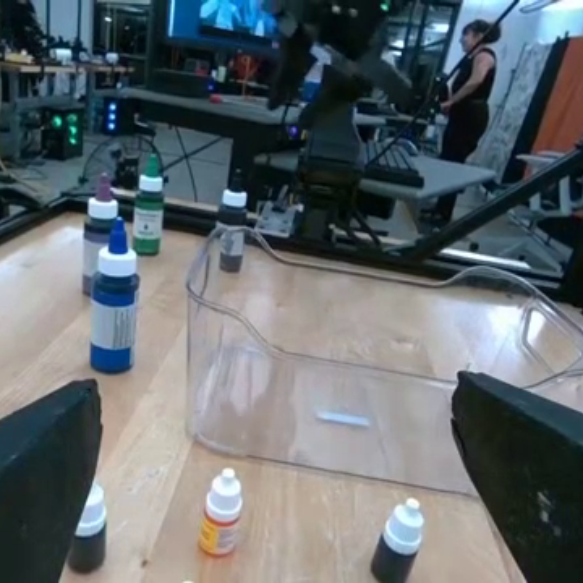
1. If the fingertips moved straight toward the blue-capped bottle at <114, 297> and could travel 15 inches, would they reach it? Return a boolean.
true
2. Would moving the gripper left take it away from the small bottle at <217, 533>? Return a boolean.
false
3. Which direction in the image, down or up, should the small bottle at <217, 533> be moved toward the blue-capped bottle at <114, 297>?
up
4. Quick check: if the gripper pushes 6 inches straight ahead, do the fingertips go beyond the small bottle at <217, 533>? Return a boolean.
true
